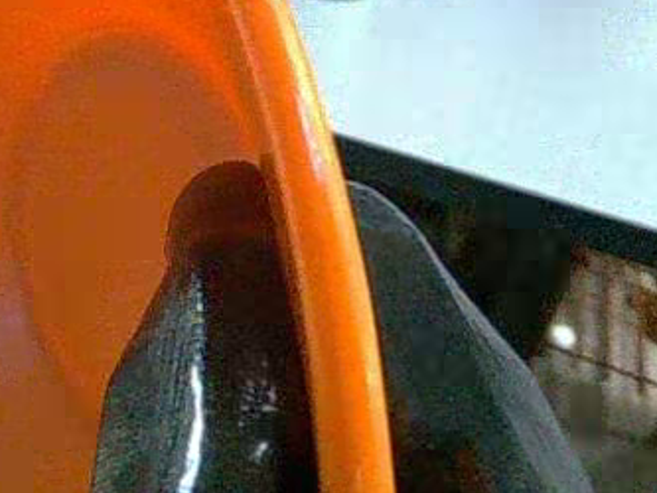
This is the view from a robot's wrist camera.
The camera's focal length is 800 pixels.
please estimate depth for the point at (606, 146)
36.5 cm
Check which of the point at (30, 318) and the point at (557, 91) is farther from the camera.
The point at (557, 91)
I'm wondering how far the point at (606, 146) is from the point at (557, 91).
6.3 cm
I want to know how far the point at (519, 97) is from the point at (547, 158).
6.7 cm
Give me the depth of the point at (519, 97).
39.8 cm
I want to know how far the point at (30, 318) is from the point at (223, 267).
9.9 cm
